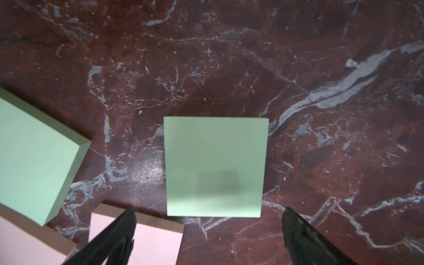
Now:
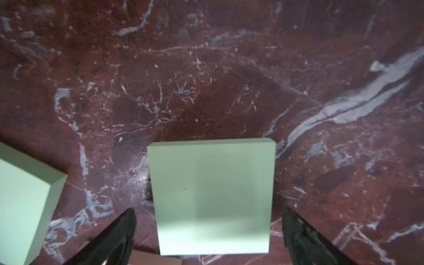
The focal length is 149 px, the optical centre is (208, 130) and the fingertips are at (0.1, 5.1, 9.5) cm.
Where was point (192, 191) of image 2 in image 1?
[198, 161]
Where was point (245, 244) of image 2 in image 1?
[240, 214]
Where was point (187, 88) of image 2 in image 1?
[199, 72]
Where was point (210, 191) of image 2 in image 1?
[213, 160]
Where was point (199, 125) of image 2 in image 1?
[207, 104]
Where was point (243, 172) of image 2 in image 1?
[241, 144]
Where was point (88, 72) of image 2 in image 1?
[119, 54]
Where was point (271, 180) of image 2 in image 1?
[264, 155]
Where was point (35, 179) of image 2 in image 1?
[66, 139]
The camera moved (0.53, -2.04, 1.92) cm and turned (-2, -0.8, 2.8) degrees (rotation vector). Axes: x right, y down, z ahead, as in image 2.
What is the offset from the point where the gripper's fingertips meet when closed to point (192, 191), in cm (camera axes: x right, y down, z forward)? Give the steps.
Same point in image 1: (198, 161)
Lens distortion: small
Corrected for the turn = (198, 161) rotated by (2, 0.8, -2.8) degrees = (202, 156)
Disparity in y = 156 - 191 = -35 px
Pixels from centre = 156 - 130 = 26 px
Depth = (focal length × move down - pixels from centre × move ahead) / disparity = (149 × (-2.04) - 26 × 1.92) / (-35) = (-303.96 - 49.92) / (-35) = -353.88 / (-35) = 10.1 cm
Right of the camera ≈ -1.1 cm
Down from the camera ≈ 3.9 cm
Offset = (right, down, depth) - fingertips = (-1.1, 3.9, 10.1) - (0.1, 5.1, 9.5) = (-1.2, -1.2, 0.6) cm
Is that point where the fingertips would close? maybe
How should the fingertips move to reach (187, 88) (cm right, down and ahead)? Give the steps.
Same point in image 1: (199, 72)
Lens distortion: small, but non-square pixels can throw off triangulation
Estimated depth ≈ 9.1 cm
Right of the camera ≈ -1.3 cm
Down from the camera ≈ -2.4 cm
Offset = (right, down, depth) - fingertips = (-1.3, -2.4, 9.1) - (0.1, 5.1, 9.5) = (-1.4, -7.5, -0.4) cm
Is that point where the fingertips would close? no
